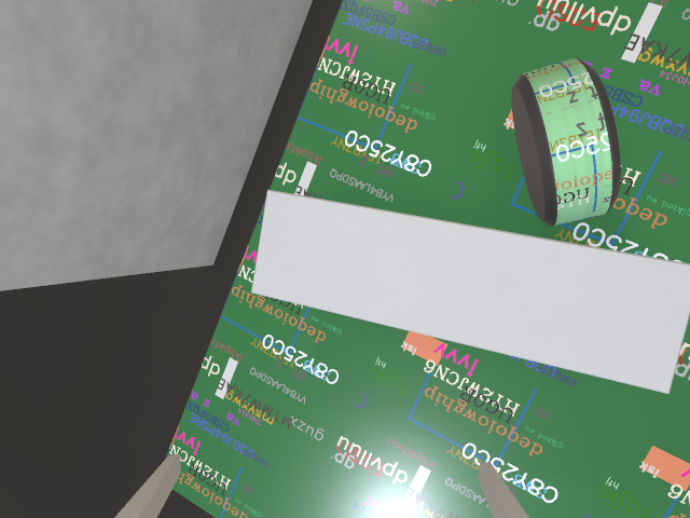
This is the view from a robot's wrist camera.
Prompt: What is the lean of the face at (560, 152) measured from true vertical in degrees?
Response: 79

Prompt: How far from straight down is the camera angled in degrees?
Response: 16

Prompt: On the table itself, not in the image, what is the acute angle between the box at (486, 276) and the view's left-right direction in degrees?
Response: 11

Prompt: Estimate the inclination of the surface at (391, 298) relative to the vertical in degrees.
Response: 90

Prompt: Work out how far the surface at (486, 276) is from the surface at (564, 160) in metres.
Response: 0.07

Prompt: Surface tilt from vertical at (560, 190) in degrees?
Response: 52

